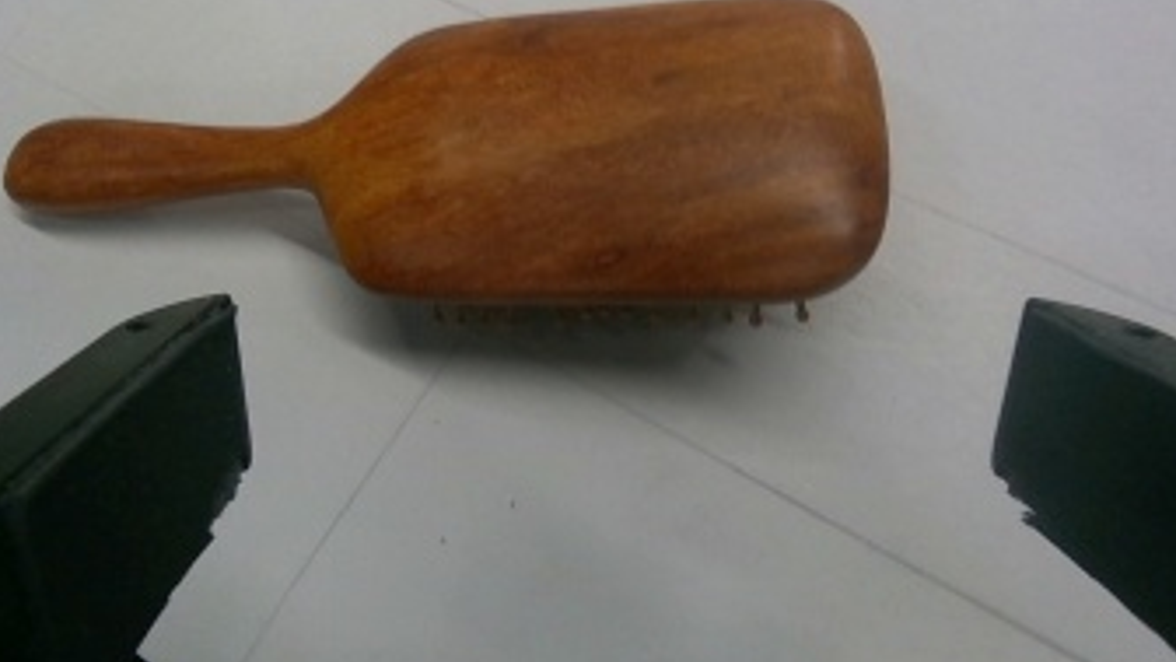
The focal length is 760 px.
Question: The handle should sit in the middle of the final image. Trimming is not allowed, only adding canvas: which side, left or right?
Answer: left

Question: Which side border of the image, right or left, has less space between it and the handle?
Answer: left

